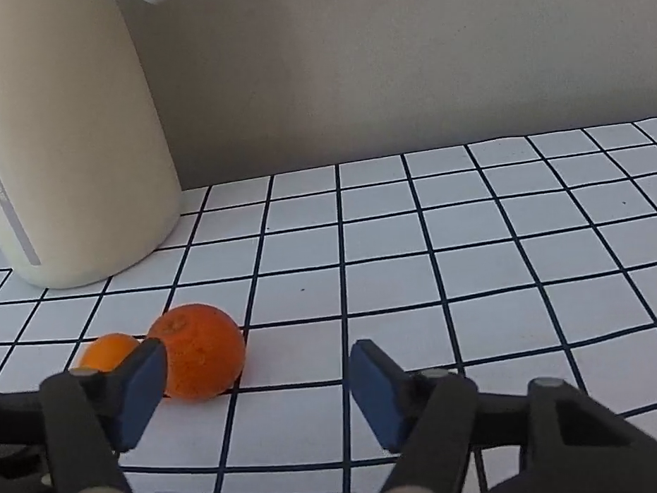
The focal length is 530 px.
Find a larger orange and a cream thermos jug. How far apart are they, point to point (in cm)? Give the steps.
Larger orange: pixel (205, 347), depth ≈ 20.3 cm
Cream thermos jug: pixel (37, 79), depth ≈ 25.6 cm
Difference in the image plane ≈ 15.9 cm
Depth difference = 25.6 - 20.3 = 5.3 cm
Straight-line distance = √(difference in the image plane² + depth difference²) = √(15.9² + 5.3²) = 16.8 cm
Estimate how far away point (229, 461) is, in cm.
18.7
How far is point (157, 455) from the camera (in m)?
0.196
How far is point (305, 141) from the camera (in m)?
0.397
